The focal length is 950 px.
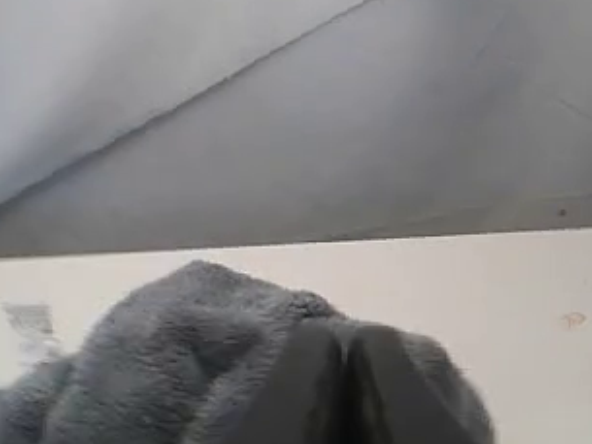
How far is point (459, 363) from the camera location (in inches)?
21.49

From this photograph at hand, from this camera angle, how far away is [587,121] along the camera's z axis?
0.913 metres

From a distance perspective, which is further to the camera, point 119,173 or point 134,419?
point 119,173

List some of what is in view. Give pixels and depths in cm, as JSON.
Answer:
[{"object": "towel", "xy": [160, 375], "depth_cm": 44.0}]

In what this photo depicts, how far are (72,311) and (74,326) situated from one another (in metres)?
0.024

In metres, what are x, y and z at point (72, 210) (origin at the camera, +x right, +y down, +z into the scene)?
(-0.229, -0.012, 0.993)

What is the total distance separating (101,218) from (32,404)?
0.570 m

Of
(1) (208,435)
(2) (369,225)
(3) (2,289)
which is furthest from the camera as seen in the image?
(2) (369,225)

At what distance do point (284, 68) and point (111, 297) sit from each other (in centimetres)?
32.3

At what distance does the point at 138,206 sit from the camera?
3.241 ft

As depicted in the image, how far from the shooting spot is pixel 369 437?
9.1cm

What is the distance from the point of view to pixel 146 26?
0.897m

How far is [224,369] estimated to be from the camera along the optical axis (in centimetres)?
44.8

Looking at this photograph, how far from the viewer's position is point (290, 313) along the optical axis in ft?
1.520

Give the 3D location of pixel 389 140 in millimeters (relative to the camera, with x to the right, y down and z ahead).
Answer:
(92, -80, 936)

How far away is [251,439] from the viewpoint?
0.088 metres

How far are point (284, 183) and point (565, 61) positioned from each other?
11.75 inches

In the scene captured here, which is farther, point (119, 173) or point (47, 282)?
point (119, 173)
